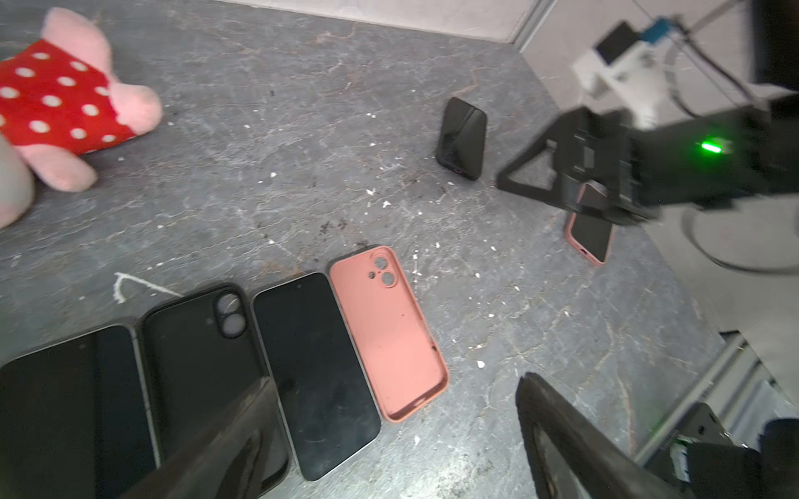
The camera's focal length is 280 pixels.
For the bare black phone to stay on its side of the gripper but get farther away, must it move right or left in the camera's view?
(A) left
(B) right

A

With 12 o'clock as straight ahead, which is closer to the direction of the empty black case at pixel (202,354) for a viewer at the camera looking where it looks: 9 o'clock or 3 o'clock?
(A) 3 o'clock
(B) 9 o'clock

B

